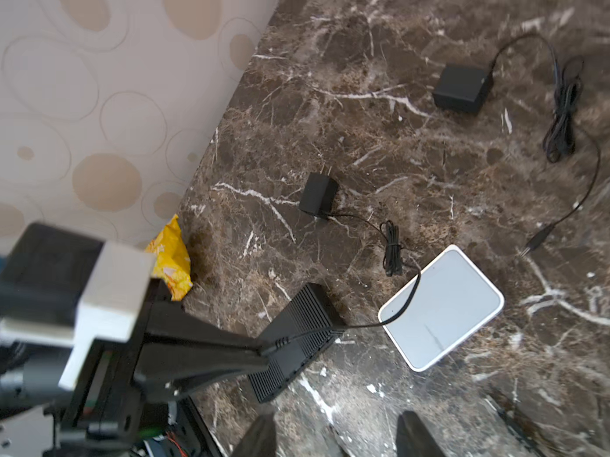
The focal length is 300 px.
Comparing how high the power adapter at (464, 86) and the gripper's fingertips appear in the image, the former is higher.
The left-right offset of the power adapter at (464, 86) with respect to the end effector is 13.4 centimeters to the right.
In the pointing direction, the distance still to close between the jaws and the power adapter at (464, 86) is 28.1 centimeters.
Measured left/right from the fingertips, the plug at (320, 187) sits 1.6 centimeters to the left.
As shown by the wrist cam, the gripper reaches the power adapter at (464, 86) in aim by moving up.
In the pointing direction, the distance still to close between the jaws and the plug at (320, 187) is 31.7 centimeters.
